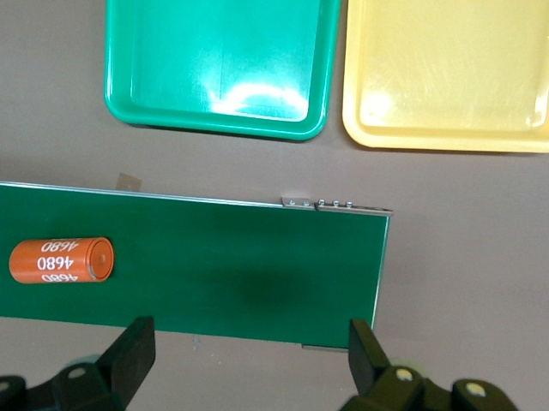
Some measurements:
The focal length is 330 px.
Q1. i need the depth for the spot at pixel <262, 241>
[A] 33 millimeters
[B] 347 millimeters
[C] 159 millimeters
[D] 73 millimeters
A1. [B] 347 millimeters

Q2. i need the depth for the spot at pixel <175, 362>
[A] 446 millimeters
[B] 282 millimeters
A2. [A] 446 millimeters

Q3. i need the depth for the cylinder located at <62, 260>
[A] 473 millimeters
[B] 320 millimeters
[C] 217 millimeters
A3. [B] 320 millimeters

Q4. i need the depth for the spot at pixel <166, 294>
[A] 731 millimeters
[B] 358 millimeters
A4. [B] 358 millimeters

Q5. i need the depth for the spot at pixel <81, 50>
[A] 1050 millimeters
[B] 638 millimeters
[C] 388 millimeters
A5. [C] 388 millimeters

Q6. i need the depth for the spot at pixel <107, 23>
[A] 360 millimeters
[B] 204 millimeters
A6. [A] 360 millimeters

